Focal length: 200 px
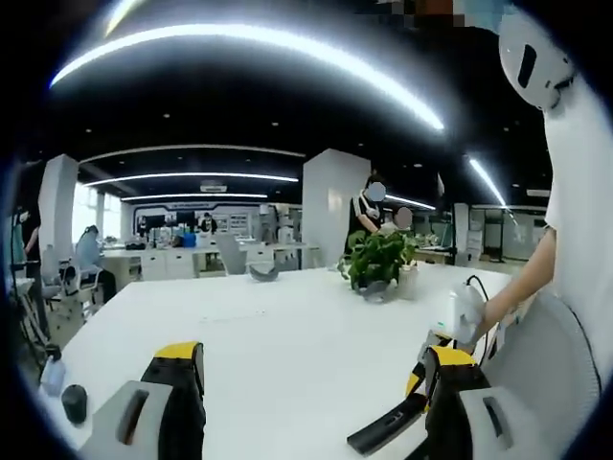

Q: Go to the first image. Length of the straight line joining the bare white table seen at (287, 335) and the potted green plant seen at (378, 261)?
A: About 20 in.
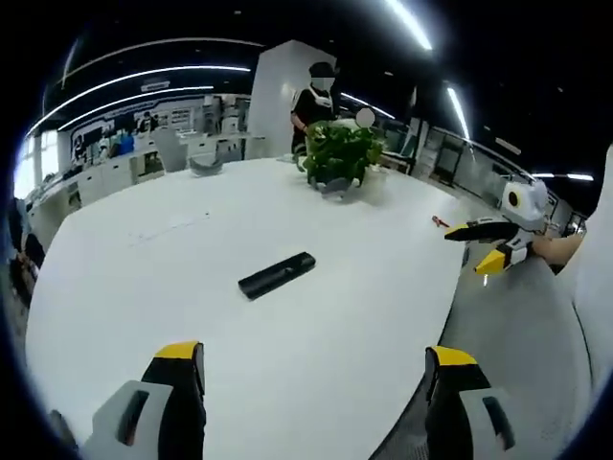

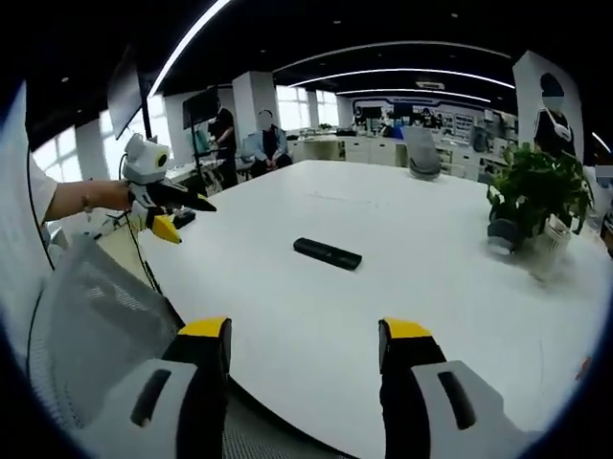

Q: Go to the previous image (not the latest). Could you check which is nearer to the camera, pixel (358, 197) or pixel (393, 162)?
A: Pixel (358, 197).
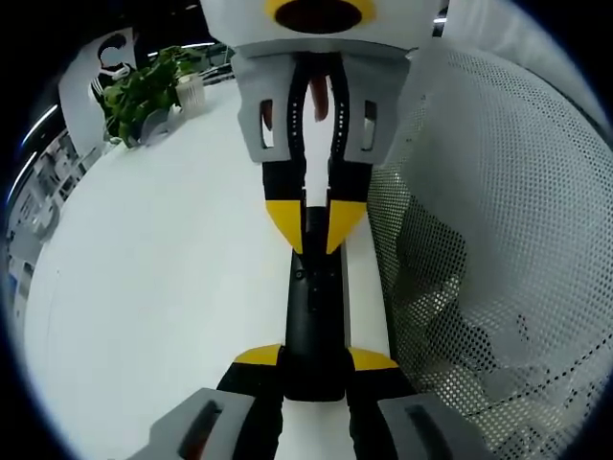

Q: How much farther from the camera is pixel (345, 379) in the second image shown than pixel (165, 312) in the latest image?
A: 3 in.
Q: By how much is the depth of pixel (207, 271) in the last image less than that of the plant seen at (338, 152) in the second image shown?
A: 21 in.
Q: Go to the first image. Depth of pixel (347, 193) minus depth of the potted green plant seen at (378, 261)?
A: About 95 in.
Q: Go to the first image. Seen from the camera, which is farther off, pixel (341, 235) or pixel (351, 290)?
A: Pixel (341, 235).
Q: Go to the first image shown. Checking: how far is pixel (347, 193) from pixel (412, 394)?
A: About 126 in.
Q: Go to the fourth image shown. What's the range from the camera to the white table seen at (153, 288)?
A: About 6 in.
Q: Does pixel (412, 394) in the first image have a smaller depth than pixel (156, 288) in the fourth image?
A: No.
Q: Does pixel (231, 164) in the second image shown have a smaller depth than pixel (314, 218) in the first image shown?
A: Yes.
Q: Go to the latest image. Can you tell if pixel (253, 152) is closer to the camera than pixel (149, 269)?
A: Yes.
